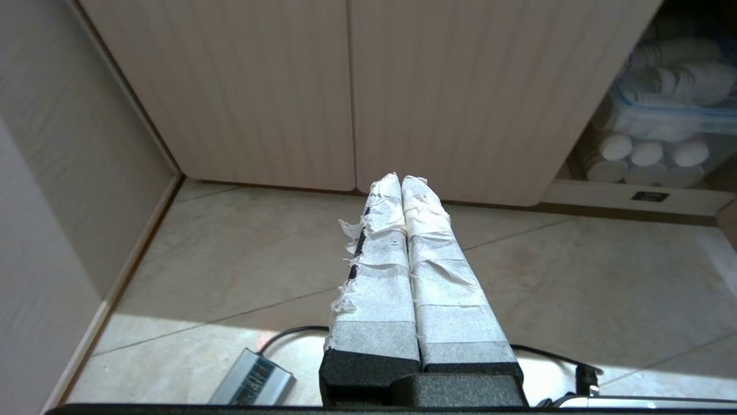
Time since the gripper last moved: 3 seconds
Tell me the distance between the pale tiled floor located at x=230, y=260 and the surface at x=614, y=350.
I get 81.7 centimetres.
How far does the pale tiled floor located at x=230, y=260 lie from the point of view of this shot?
Approximately 84.8 centimetres.
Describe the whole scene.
Two gripper fingers wrapped in worn white tape reach out over a pale tiled floor, toward light wood-look cabinet doors. On the right, an open part of the cabinet holds white bottle-like items and a clear plastic container with a blue rim. A grey box with a black cable lies on the floor at the lower left, and sunlight falls across part of the floor.
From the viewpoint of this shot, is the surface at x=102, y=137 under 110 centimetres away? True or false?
True
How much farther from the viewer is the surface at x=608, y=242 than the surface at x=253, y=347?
Around 14.2 centimetres deeper.
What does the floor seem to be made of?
The floor seems to be made of pale stone or ceramic tiles.
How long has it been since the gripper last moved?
It has been 3 seconds since the gripper last moved.
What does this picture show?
It shows a gripper with taped fingers above a tiled floor, in front of a light-coloured cabinet that is open on the right.
